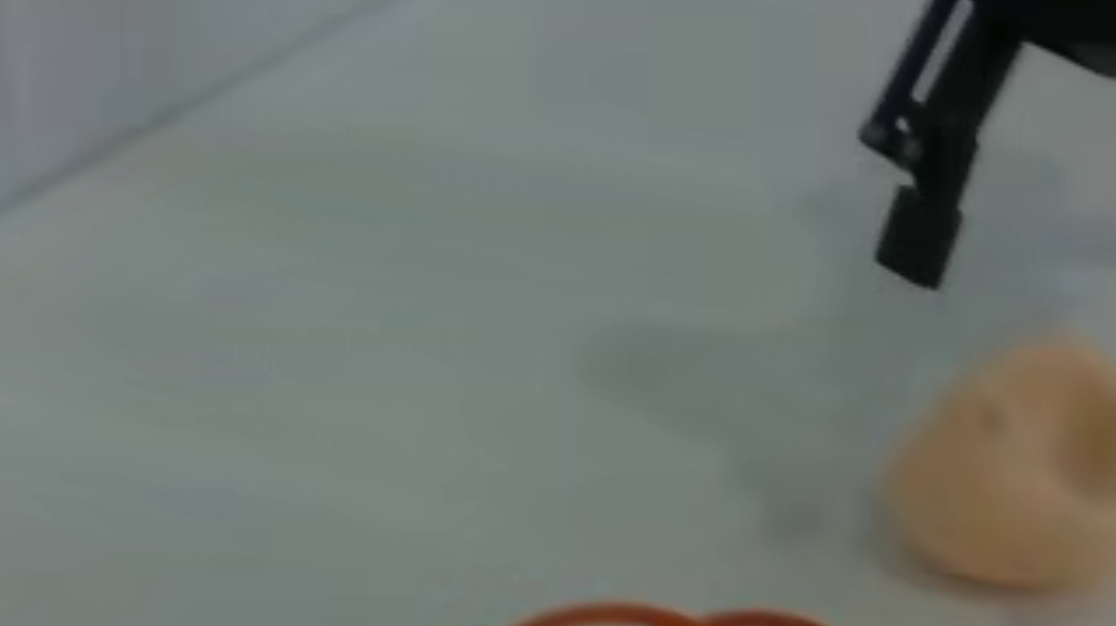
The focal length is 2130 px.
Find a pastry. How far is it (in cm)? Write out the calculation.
Location: (1019, 466)
Opposite edges: (952, 389), (1107, 583)
Apparent span = sqrt((1107 - 952)^2 + (583 - 389)^2) = 248 px
Actual span ≈ 5.6 cm
Depth = focal length * actual span / apparent span = 2130 * 5.6 / 248 = 48.1 cm
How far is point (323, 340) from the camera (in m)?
0.601
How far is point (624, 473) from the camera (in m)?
0.534
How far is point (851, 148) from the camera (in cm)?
72.4
